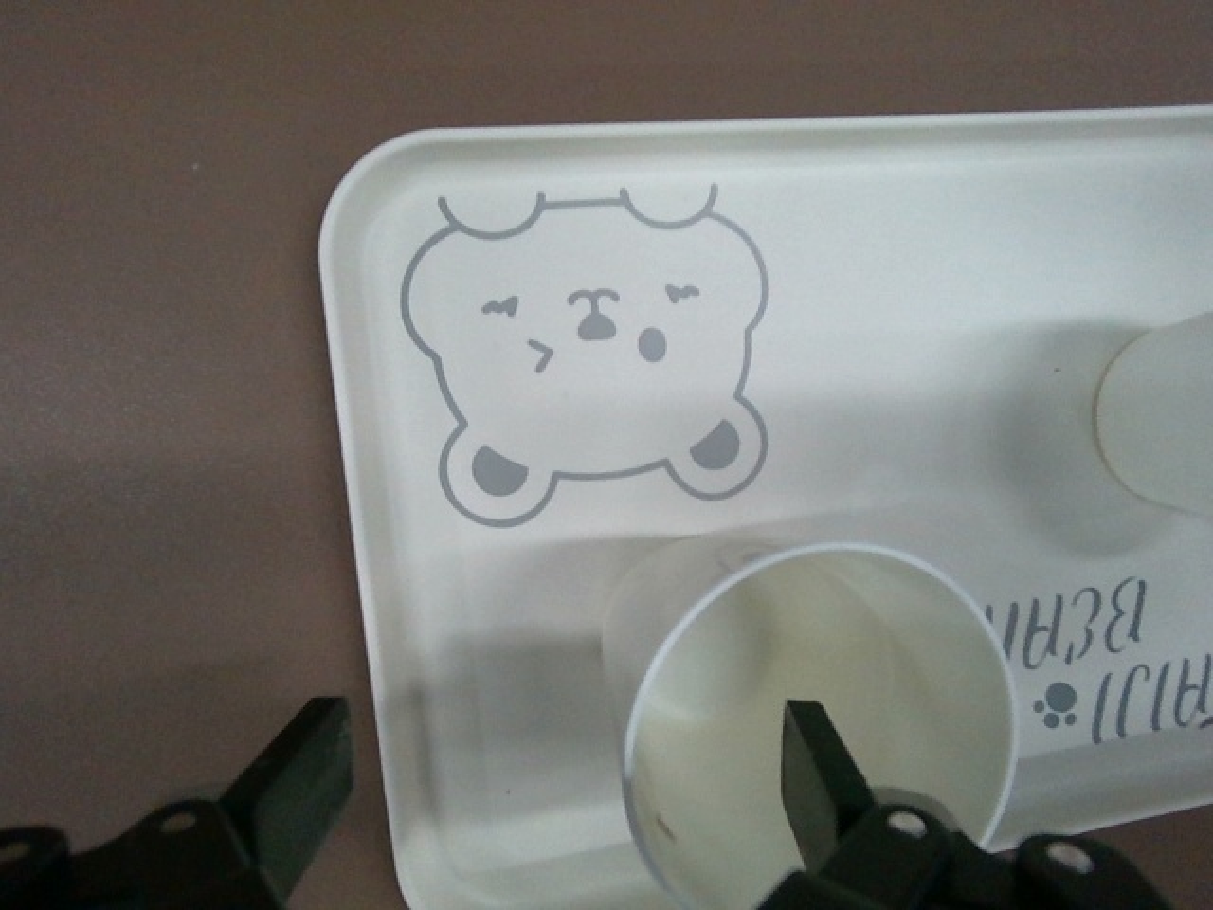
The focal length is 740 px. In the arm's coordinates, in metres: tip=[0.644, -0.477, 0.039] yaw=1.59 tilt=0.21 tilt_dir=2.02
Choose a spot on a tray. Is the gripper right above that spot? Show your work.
Tray: pixel (616, 340)
Spot straight below the gripper: (548, 685)
Error right in the picture ≈ 0.021 m
Error up in the picture ≈ 0.097 m
Picture right, in the arm's axes = (cos(yaw), sin(yaw)) = (cos(1.59), sin(1.59)) = (-0.019, 1.000)
Picture up, in the arm's axes = (-sin(yaw), cos(yaw)) = (-1.000, -0.019)
Move = error right × picture right + error up × picture up = 0.021 × (-0.019, 1.000) + 0.097 × (-1.000, -0.019) = (-0.097, 0.019) m
Goal = tip + move = (0.644, -0.477) + (-0.097, 0.019) = (0.547, -0.458) m
Length of the move = √((-0.097)² + 0.019²) = 0.099 m
Lined up (within 0.02 m)? 0.099 ≥ 0.02, so no
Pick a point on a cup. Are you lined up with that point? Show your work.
Cup: pixel (723, 630)
Spot straight below the gripper: (548, 685)
Error right in the picture ≈ 0.051 m
Error up in the picture ≈ 0.013 m
Picture right, in the arm's axes = (cos(yaw), sin(yaw)) = (cos(1.59), sin(1.59)) = (-0.019, 1.000)
Picture up, in the arm's axes = (-sin(yaw), cos(yaw)) = (-1.000, -0.019)
Move = error right × picture right + error up × picture up = 0.051 × (-0.019, 1.000) + 0.013 × (-1.000, -0.019) = (-0.014, 0.051) m
Goal = tip + move = (0.644, -0.477) + (-0.014, 0.051) = (0.630, -0.426) m
Length of the move = √((-0.014)² + 0.051²) = 0.053 m
Lined up (within 0.02 m)? 0.053 ≥ 0.02, so no
